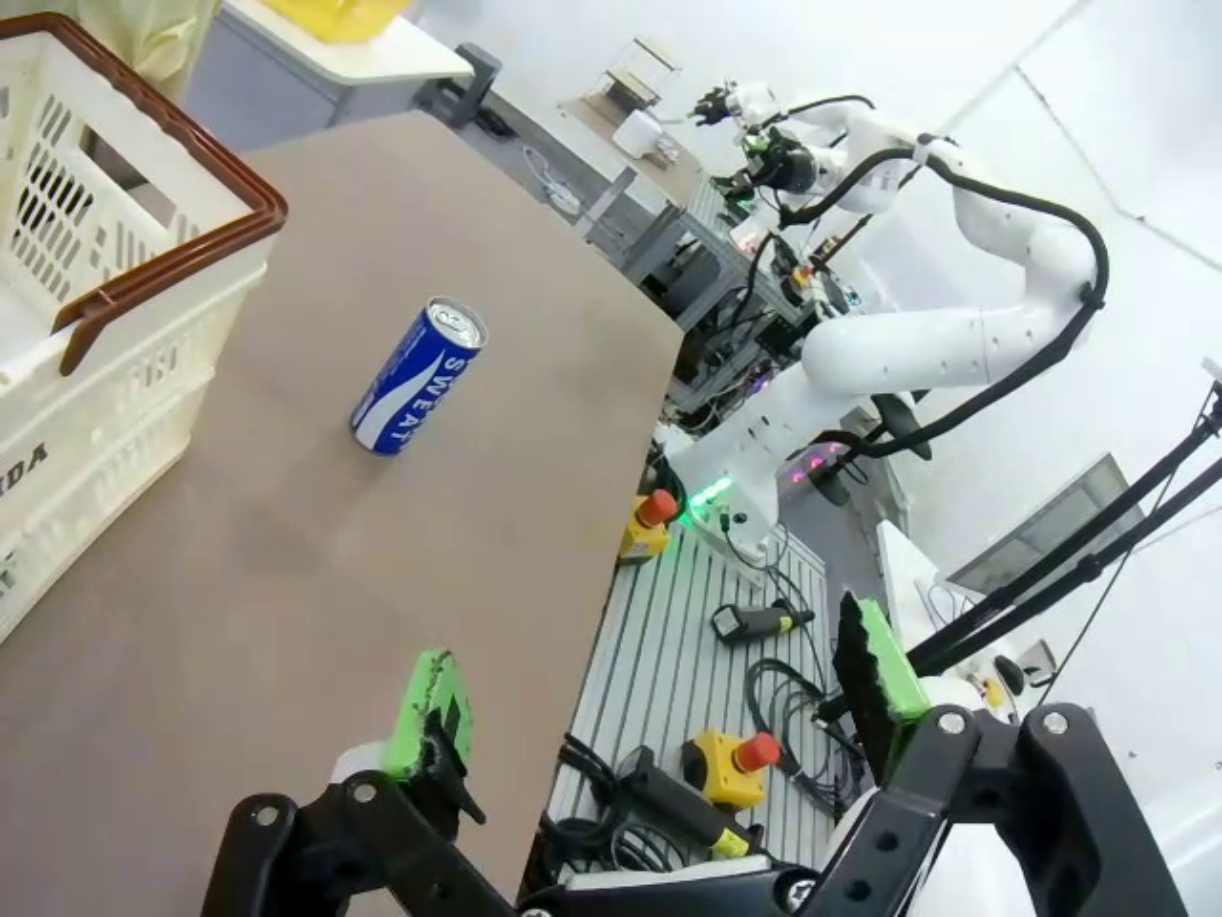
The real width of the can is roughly 5.0 cm.
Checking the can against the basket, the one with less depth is the basket.
